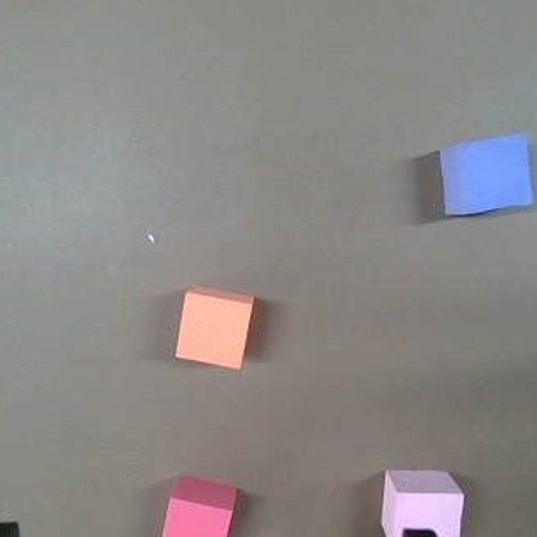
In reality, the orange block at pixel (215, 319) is 6 cm wide.
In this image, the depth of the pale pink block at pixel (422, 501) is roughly 59 cm.
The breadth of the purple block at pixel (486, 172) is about 7 cm.
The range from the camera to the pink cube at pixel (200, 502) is 61 cm.
